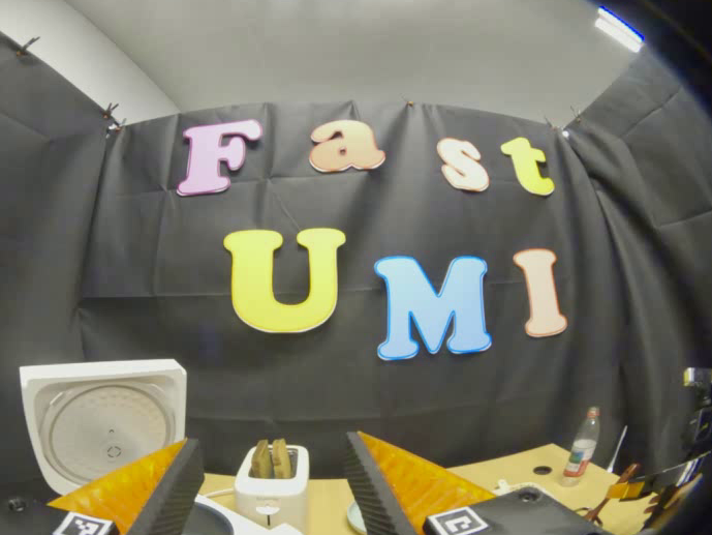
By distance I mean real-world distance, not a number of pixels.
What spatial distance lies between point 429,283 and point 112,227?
1.10 m

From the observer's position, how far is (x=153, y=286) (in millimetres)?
888

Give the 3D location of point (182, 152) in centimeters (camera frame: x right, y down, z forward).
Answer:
(-61.6, -51.2, 104.8)

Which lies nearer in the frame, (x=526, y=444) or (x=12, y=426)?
(x=12, y=426)

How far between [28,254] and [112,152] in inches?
26.37

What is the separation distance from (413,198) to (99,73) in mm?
2467

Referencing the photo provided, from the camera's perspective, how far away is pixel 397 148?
1110 mm

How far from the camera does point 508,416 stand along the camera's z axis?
2.978 ft

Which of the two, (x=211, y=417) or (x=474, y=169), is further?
(x=474, y=169)

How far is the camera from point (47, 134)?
66.3 centimetres

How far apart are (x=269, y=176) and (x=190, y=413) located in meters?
0.90

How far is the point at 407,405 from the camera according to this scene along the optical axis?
88.9cm

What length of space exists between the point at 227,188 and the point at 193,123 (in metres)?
0.43

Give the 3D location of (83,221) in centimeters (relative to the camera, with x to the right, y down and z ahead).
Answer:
(-96.2, -22.1, 88.4)

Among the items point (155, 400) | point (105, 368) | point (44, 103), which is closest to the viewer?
point (105, 368)

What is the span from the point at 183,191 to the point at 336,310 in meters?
0.69

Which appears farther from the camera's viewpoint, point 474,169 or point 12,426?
point 474,169

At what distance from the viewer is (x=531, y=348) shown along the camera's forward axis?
97.1 centimetres

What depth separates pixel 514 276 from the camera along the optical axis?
1.03 m

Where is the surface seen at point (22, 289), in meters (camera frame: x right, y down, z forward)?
(-0.933, 0.044, 0.576)

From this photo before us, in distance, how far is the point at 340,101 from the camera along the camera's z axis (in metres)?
1.17

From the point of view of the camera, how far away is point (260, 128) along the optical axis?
3.592 feet

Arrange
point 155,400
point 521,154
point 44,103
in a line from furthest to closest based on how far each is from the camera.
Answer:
point 521,154 > point 44,103 > point 155,400
